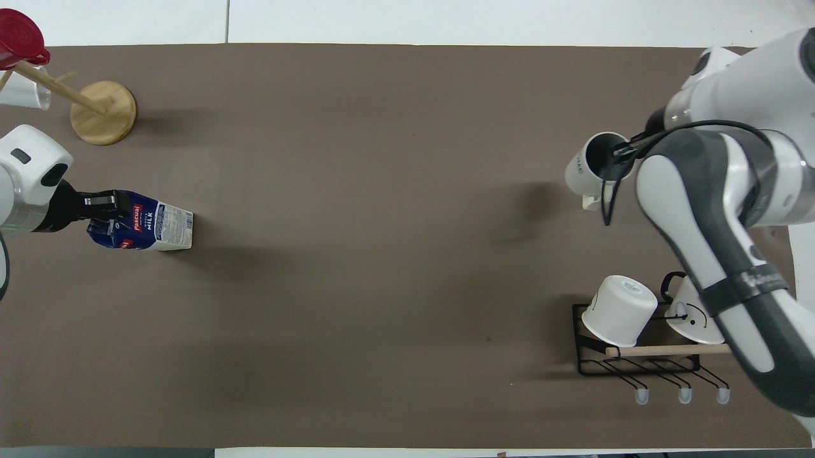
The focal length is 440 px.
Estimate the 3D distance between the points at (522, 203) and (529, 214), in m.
0.024
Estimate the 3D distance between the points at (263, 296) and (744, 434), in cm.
94.2
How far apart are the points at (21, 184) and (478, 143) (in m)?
0.702
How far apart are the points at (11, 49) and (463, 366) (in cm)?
85.8
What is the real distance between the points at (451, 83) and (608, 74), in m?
0.319
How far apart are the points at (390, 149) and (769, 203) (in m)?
0.620
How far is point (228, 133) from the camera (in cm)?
87.9
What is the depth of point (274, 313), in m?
0.843
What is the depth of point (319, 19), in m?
0.909
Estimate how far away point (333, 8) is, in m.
0.915
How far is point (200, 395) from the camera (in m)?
0.813
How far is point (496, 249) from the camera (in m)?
0.850
